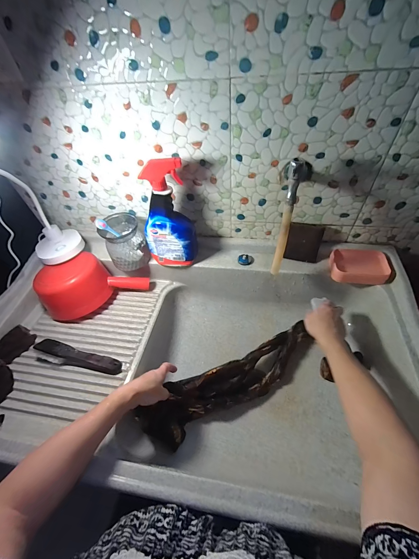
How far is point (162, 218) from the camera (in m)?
0.556
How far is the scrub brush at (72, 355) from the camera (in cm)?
55.5
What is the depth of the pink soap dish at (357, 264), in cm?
60.3
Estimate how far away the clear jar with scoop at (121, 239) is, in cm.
66.3
